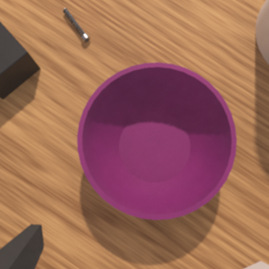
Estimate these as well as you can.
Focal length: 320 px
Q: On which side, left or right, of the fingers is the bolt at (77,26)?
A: Left
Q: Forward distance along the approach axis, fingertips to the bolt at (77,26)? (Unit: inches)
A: 6.2 in
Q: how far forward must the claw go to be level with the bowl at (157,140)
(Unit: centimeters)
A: 12.0 cm
